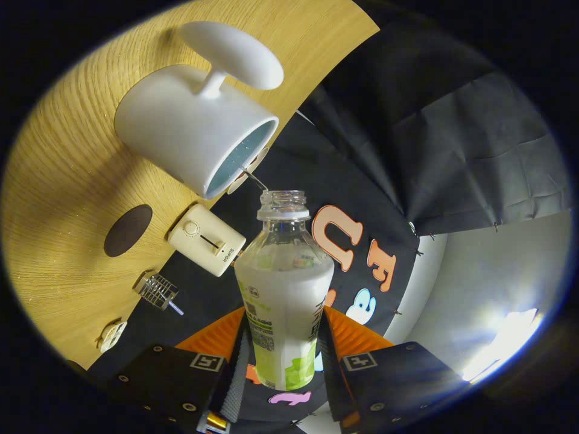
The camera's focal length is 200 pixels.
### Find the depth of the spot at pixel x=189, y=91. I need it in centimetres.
7

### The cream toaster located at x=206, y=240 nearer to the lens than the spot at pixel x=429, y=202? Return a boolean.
true

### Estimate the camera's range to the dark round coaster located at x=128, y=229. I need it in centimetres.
20

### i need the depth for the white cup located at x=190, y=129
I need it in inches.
3

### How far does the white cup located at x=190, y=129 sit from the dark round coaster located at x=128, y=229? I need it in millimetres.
222

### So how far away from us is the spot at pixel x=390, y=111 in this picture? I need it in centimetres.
76

